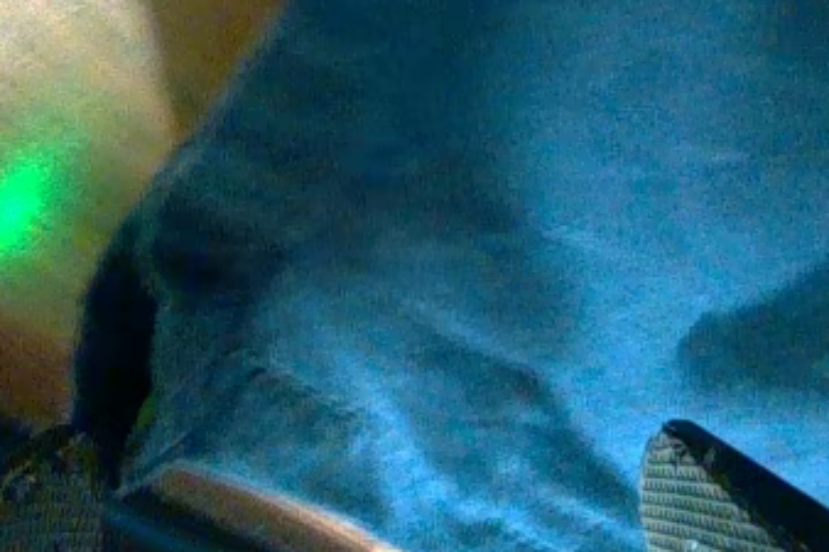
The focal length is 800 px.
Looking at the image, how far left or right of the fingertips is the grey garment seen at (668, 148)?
Close to 3 cm to the right.

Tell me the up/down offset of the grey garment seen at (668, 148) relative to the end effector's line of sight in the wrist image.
Move 4 cm up.

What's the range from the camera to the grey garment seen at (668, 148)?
About 8 cm from the camera.

